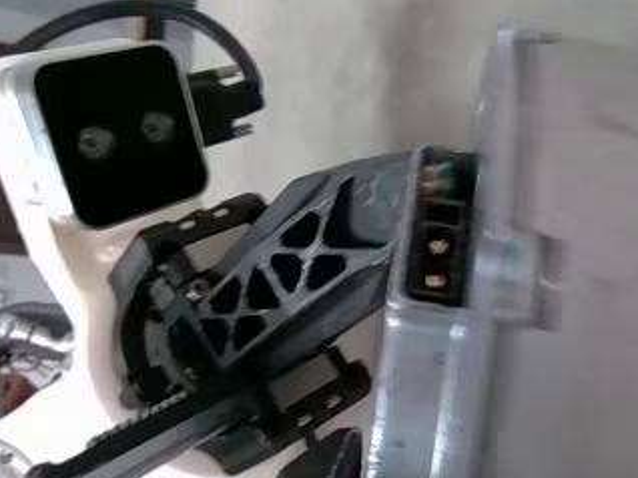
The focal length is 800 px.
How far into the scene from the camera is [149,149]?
0.22 metres

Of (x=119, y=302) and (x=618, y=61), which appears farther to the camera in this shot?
(x=119, y=302)

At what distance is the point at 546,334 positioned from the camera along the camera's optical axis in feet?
0.20

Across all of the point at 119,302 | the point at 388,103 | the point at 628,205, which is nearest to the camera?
the point at 628,205

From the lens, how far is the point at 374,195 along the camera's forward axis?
0.469ft

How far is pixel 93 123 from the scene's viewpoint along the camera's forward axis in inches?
8.21

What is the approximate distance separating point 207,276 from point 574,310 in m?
0.12

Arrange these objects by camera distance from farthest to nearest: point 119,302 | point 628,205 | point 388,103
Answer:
point 388,103
point 119,302
point 628,205

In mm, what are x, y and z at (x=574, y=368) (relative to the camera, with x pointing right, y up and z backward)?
(20, -10, -60)

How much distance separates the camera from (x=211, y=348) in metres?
0.17

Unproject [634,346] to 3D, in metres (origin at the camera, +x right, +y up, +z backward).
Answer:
(0.025, -0.008, -0.061)

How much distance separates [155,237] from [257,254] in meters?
0.04

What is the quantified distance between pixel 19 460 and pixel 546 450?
22.1 cm

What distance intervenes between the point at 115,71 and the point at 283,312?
0.297 ft

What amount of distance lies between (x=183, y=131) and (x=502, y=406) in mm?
174

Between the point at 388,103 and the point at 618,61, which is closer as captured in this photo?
the point at 618,61

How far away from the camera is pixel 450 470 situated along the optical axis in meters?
0.06

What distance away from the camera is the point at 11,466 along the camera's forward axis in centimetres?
24.6

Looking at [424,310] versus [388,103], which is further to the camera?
[388,103]

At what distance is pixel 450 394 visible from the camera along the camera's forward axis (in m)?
0.07

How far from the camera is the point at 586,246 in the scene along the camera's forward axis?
2.51 inches

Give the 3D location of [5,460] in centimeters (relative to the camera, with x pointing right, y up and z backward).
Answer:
(-9.5, -6.8, -24.7)

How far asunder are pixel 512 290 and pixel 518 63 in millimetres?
27
